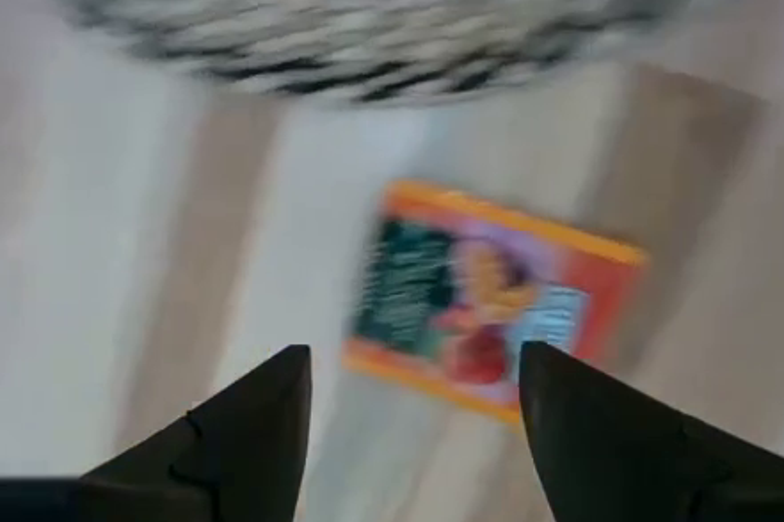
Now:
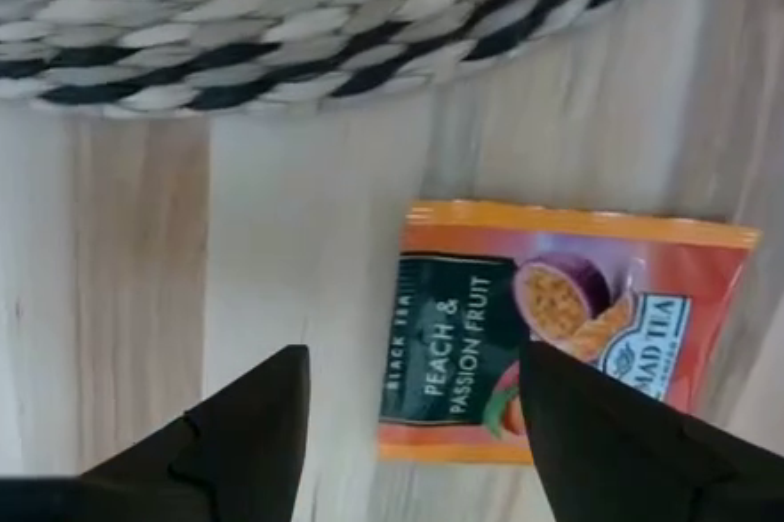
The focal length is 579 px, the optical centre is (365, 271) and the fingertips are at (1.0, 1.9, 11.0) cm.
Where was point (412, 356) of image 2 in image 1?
[380, 295]
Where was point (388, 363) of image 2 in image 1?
[363, 293]
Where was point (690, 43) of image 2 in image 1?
[610, 107]
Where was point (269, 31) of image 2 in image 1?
[331, 53]
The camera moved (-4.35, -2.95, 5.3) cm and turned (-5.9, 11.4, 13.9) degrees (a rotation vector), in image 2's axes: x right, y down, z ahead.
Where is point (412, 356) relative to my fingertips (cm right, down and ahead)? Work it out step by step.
Match in image 1: (380, 295)
Lens distortion: small
Without the rotation = (380, 295) rotated by (5.9, -11.4, -13.9) degrees = (263, 245)
Shift in x = 263 - 412 = -149 px
Pixels from centre = 263 - 365 = -102 px
Depth = (focal length * move right - pixels from centre * move ahead) / shift = (579 * (-4.35) - (-102) * 5.3) / (-149) = (-2518.65 - (-540.6)) / (-149) = -1978.05 / (-149) = 13.3 cm
Right of the camera = (x - centre x) * depth / focal length = (412 - 365) * 13.3 / 579 = 1.1 cm
Down from the camera = (y - centre y) * depth / focal length = (356 - 271) * 13.3 / 579 = 2.0 cm
Offset = (right, down, depth) - fingertips = (1.1, 2.0, 13.3) - (1.0, 1.9, 11.0) = (0.1, 0.1, 2.3) cm
Between the fingers? no
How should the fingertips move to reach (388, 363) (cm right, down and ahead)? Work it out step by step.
Match in image 1: (363, 293)
Lens distortion: small
Without the rotation = (363, 293) rotated by (5.9, -11.4, -13.9) degrees = (245, 248)
Shift in x = 245 - 388 = -143 px
Pixels from centre = 245 - 365 = -120 px
Depth = (focal length * move right - pixels from centre * move ahead) / shift = (579 * (-4.35) - (-120) * 5.3) / (-143) = (-2518.65 - (-636)) / (-143) = -1882.65 / (-143) = 13.2 cm
Right of the camera = (x - centre x) * depth / focal length = (388 - 365) * 13.2 / 579 = 0.5 cm
Down from the camera = (y - centre y) * depth / focal length = (363 - 271) * 13.2 / 579 = 2.1 cm
Offset = (right, down, depth) - fingertips = (0.5, 2.1, 13.2) - (1.0, 1.9, 11.0) = (-0.5, 0.2, 2.2) cm
Between the fingers? no
